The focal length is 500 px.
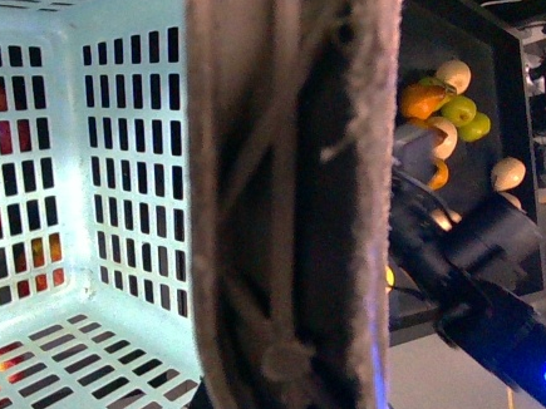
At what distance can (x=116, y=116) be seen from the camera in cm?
30.2

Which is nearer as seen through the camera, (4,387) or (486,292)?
(4,387)

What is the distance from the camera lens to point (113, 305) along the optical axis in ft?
1.118

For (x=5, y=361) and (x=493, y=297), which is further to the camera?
(x=493, y=297)

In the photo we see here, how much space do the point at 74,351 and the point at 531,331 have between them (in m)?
0.320

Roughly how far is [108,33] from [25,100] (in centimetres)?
7.3

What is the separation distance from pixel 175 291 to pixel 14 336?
11.4 cm

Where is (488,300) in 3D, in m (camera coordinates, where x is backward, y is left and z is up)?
(-0.398, -0.164, -0.074)

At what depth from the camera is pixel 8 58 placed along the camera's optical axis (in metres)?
0.288

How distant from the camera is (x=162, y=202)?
296mm

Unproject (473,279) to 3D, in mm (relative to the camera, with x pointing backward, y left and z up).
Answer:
(-405, -156, -58)

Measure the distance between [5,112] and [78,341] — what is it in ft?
0.501

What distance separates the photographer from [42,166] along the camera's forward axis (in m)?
0.323

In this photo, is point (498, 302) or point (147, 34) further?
point (498, 302)

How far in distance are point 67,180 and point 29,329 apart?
0.103 meters

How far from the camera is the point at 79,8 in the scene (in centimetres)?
28.4

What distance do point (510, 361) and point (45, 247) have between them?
1.111 feet

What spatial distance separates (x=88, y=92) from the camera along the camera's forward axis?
31.5 cm

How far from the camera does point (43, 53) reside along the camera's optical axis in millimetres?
303

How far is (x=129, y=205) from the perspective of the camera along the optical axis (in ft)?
1.053

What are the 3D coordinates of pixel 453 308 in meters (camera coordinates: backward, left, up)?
(-0.407, -0.141, -0.082)
